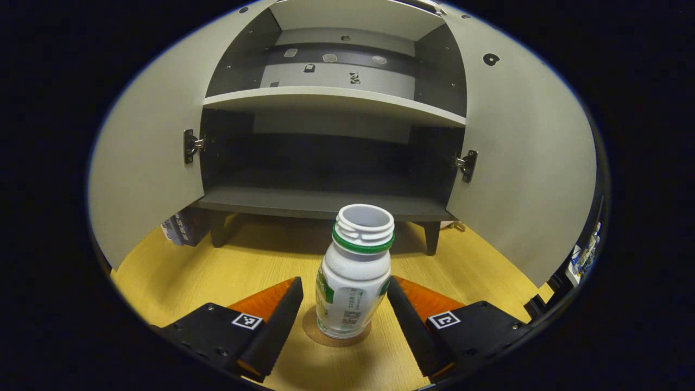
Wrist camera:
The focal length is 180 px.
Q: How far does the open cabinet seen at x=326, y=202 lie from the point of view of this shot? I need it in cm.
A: 27.0 cm
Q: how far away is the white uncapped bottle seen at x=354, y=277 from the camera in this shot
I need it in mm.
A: 90 mm
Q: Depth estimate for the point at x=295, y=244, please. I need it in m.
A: 0.347 m
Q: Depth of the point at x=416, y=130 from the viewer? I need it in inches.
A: 16.6 in
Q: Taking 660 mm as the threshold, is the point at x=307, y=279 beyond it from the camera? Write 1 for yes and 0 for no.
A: 0
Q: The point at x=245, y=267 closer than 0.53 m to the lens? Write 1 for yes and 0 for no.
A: 1
